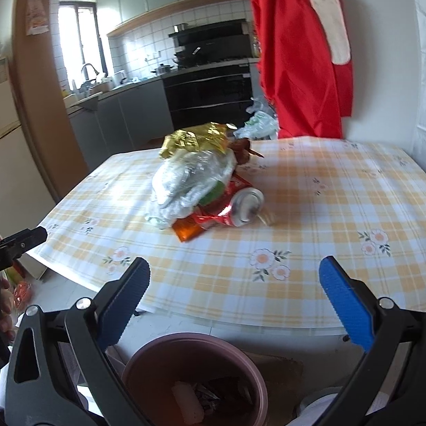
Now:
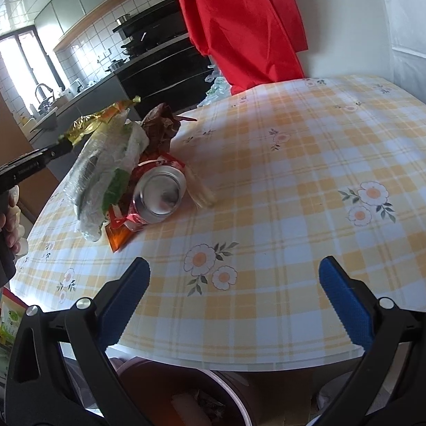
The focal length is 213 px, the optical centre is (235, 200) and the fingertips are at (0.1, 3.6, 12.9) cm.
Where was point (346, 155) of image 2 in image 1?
[365, 209]
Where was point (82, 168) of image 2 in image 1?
[181, 171]
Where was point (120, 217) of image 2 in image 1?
[203, 216]
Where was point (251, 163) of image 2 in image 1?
[299, 201]
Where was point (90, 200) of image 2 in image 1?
[186, 196]
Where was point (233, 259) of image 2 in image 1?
[287, 261]
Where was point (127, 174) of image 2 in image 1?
[224, 186]
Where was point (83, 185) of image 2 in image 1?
[181, 184]
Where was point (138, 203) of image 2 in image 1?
[232, 209]
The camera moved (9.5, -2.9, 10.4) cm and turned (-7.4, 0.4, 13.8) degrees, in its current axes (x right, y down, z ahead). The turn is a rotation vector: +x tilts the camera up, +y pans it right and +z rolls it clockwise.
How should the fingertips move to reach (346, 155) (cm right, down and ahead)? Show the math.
In image 1: (365, 209)
Lens distortion: too large to triangulate
Estimated depth ~ 26.3 cm
Right of the camera ~ 15.4 cm
Down from the camera ~ -6.2 cm
From the fingertips = (right, down, depth) - fingertips = (15.4, -6.2, 26.3) - (0.1, 3.6, 12.9) = (15.3, -9.8, 13.4) cm
Between the fingers? no
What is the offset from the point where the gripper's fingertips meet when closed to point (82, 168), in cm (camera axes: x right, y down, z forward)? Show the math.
In image 1: (181, 171)
Lens distortion: too large to triangulate
Estimated depth ~ 21.6 cm
Right of the camera ~ -19.3 cm
Down from the camera ~ -4.0 cm
From the fingertips = (right, down, depth) - fingertips = (-19.3, -4.0, 21.6) - (0.1, 3.6, 12.9) = (-19.4, -7.6, 8.7) cm
Between the fingers? no
